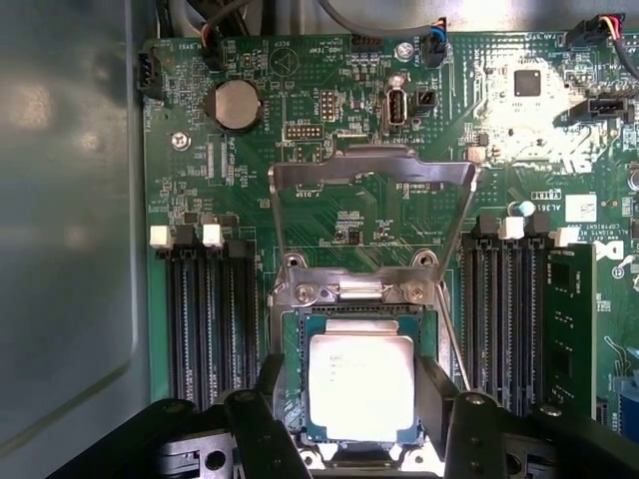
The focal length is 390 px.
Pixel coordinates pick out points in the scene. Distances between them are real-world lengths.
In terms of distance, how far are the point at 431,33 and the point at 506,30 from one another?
57 mm

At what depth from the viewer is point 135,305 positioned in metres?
0.162

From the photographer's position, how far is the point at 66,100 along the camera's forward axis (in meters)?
0.120

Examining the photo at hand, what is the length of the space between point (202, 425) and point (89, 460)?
2.5 cm

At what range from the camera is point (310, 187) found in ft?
0.546

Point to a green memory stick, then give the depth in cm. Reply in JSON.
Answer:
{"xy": [569, 329], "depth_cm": 14.5}

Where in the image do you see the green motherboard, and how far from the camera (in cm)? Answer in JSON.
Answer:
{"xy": [339, 215], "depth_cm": 16.7}

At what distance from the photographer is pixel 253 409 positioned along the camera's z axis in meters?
0.093

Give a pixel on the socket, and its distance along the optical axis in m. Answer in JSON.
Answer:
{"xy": [290, 329], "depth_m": 0.165}

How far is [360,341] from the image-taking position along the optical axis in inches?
6.28

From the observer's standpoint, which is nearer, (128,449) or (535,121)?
(128,449)

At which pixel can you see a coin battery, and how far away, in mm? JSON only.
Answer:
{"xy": [239, 105], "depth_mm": 161}

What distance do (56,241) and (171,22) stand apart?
0.397 ft

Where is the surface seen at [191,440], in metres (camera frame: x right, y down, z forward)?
(-0.029, 0.044, 0.087)

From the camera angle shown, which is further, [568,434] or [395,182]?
[395,182]

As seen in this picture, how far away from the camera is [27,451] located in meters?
0.103

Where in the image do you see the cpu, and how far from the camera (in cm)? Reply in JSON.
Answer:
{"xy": [359, 388], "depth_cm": 16.0}

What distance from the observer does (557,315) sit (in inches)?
6.01

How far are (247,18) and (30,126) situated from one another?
11.4 cm

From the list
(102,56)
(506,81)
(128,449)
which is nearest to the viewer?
(128,449)

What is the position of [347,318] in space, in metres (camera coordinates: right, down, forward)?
(0.012, 0.031, 0.161)

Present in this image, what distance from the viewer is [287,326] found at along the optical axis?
0.542 ft
